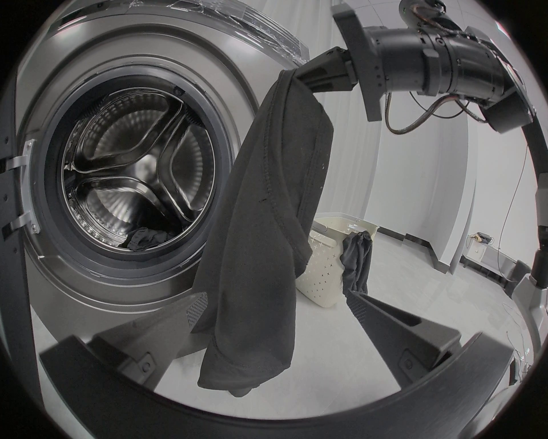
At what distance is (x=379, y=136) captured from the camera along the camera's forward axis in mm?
1844

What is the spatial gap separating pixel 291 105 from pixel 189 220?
50.6 centimetres

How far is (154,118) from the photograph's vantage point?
312 millimetres

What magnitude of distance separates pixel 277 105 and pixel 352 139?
1560 millimetres

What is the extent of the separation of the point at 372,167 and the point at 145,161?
2.42 metres

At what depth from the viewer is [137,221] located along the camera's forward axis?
380 mm

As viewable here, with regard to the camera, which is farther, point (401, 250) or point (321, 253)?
point (401, 250)

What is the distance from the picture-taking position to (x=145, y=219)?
0.40m

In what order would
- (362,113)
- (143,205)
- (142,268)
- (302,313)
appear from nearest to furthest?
(142,268) → (143,205) → (302,313) → (362,113)

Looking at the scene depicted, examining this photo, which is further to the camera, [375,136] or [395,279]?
[375,136]

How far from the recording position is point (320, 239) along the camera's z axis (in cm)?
52.7

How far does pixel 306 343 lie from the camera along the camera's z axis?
1.297 feet

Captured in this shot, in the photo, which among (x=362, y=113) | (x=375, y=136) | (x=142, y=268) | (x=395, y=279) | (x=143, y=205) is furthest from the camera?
(x=375, y=136)

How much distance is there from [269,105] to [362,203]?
224.1cm

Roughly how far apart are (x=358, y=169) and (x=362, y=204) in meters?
0.67

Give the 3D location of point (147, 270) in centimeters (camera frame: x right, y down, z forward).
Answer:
(-21.3, 8.8, 19.6)

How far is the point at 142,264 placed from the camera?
207mm

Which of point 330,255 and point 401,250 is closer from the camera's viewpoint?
point 330,255

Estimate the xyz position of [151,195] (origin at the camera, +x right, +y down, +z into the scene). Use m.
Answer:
(-0.373, -0.071, 0.376)

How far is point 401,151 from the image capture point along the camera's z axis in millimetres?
1677

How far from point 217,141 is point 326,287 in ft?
1.94

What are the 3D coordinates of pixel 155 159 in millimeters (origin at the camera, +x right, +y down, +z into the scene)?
(-346, -175, 348)

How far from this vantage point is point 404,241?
1788 mm
